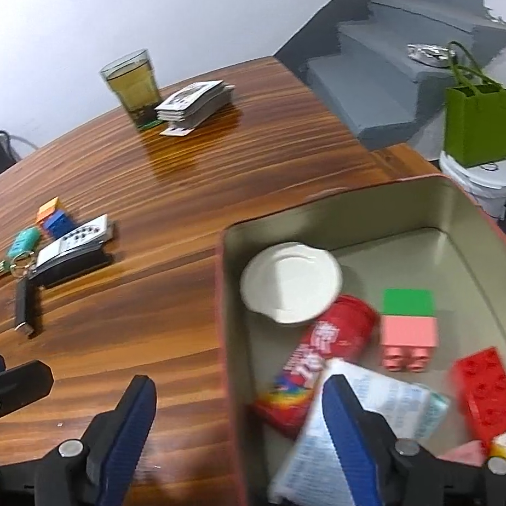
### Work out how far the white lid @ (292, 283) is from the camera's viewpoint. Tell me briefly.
The camera sees the white lid @ (292, 283) at a depth of 9 inches.

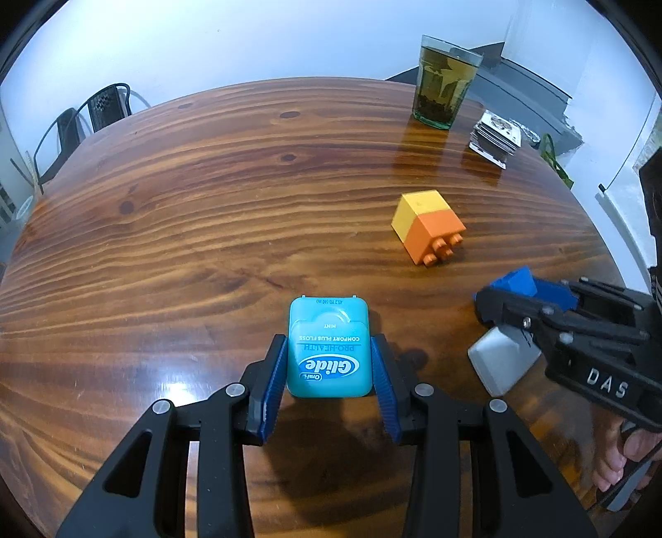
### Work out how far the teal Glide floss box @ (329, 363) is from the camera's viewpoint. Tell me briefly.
The camera sees the teal Glide floss box @ (329, 363) at a depth of 4 inches.

